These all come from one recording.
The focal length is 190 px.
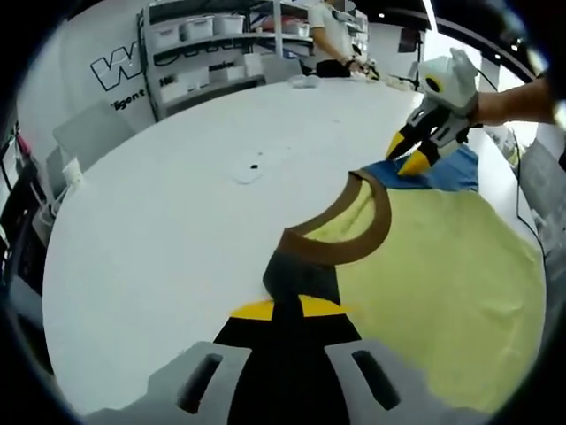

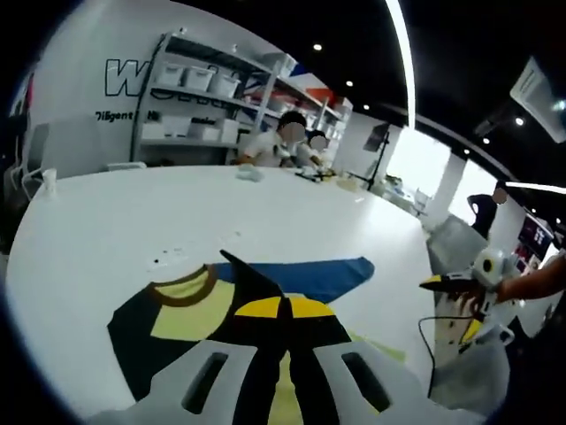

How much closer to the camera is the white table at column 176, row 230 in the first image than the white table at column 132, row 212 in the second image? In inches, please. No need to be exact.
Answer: 8
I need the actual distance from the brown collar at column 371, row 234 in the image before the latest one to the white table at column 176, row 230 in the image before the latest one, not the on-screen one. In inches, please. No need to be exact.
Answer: 7
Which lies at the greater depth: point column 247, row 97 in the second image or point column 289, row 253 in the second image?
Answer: point column 247, row 97 in the second image
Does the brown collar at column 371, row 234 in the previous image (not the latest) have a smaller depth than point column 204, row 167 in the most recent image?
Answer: yes
